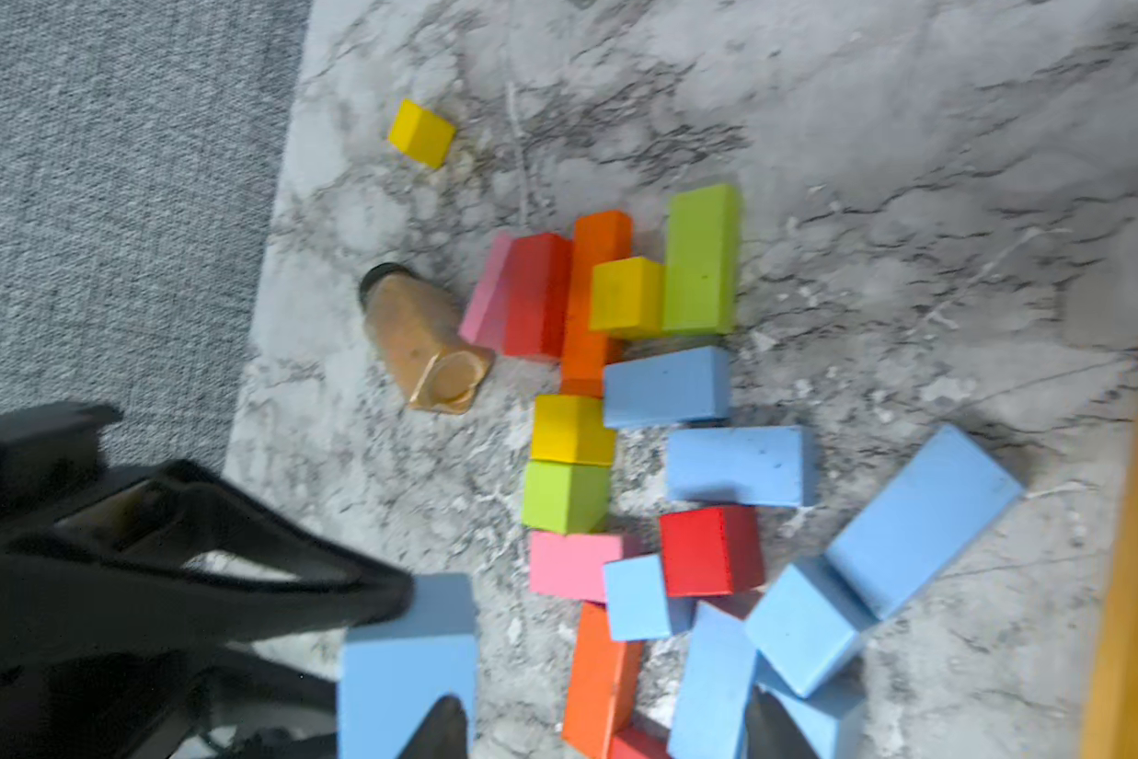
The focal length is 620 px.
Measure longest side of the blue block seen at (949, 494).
2.4 in

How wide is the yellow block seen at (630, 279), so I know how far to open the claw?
1.4 in

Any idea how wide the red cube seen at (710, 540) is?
1.5 in

